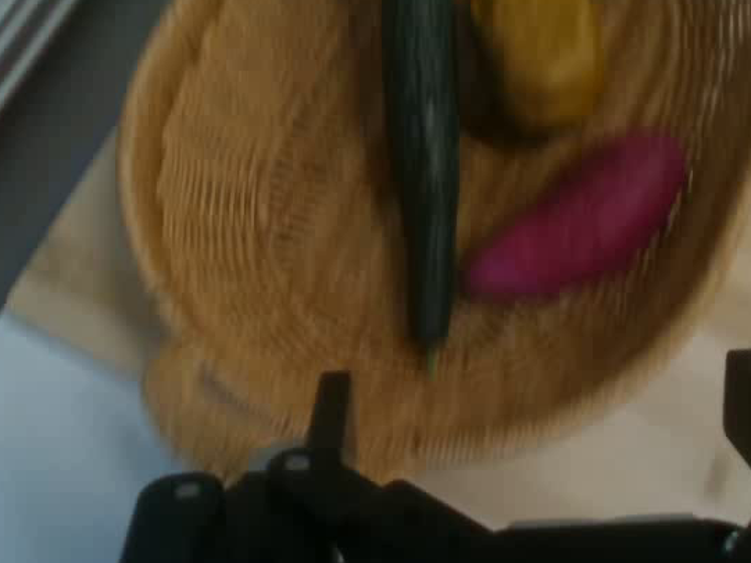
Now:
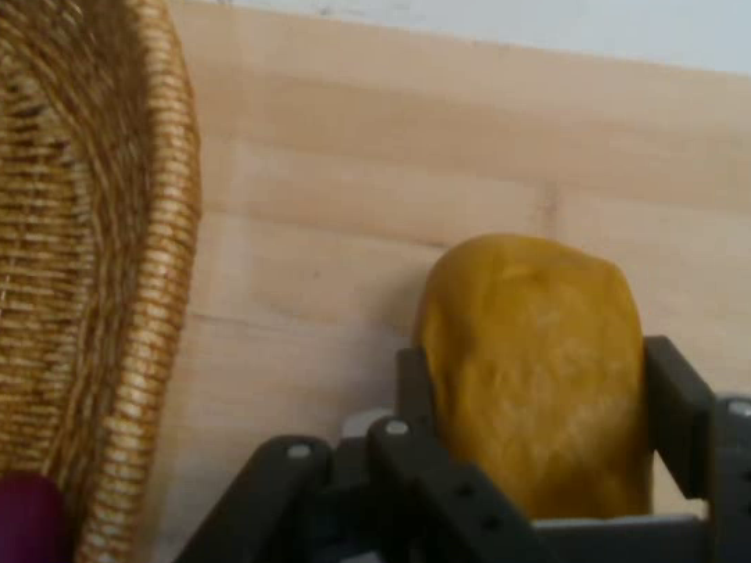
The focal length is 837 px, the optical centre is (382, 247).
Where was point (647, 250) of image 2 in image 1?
out of view
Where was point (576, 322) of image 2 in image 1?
out of view
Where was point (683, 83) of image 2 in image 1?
out of view
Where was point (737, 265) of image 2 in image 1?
out of view
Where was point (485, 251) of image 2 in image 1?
out of view
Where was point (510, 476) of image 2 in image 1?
out of view
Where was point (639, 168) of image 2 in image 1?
out of view
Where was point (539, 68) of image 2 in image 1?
out of view
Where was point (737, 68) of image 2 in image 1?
out of view
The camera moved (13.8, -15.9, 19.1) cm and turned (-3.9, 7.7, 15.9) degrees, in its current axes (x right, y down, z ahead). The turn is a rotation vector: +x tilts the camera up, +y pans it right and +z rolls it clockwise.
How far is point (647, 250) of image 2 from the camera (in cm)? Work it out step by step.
In image 1: out of view, so can't triangulate
Depth by eye ≈ 25.1 cm
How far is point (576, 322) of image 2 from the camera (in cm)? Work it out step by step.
In image 1: out of view, so can't triangulate
Depth by eye ≈ 17.1 cm
